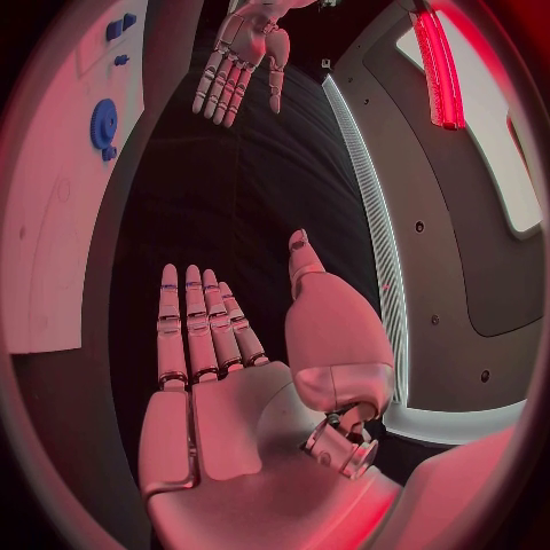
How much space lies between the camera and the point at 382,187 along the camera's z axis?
4.528 ft

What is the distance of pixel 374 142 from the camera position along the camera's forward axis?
140.2 centimetres

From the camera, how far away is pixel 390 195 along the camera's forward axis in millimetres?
1300

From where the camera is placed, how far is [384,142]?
1270 mm

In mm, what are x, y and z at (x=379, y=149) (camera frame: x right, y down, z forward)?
(1303, -1191, 1342)

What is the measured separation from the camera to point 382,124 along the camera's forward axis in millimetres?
1244

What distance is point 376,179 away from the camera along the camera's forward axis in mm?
1434

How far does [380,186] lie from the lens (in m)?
1.394

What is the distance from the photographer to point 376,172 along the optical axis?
1.433 m

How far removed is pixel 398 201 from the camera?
1.220 meters
